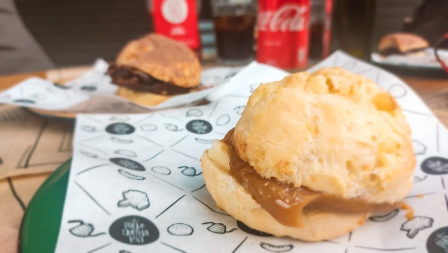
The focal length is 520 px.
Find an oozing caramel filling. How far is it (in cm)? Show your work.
Position in the image: (292, 196)
Edges: (229, 172), (391, 210)
Size in the image = √((391 - 229)² + (210 - 172)²) = 166 px
True size ≈ 7.3 cm
Distance from the camera = focal length × true size / size in the image = 520 × 7.3 / 166 = 22.9 cm
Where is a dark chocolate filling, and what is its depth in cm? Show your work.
Position in the image: (141, 81)
Edges: (107, 71), (188, 92)
Size in the image = √((188 - 107)² + (92 - 71)²) = 84 px
True size ≈ 6.8 cm
Distance from the camera = focal length × true size / size in the image = 520 × 6.8 / 84 = 42.1 cm
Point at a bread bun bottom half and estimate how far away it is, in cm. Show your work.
Position in the image: (262, 219)
Edges: (206, 183), (344, 233)
Size in the image = √((344 - 206)² + (233 - 183)²) = 147 px
True size ≈ 6.6 cm
Distance from the camera = focal length × true size / size in the image = 520 × 6.6 / 147 = 23.3 cm
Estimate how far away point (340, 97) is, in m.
0.242
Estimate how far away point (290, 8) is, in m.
0.474
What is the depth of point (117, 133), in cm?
33.0
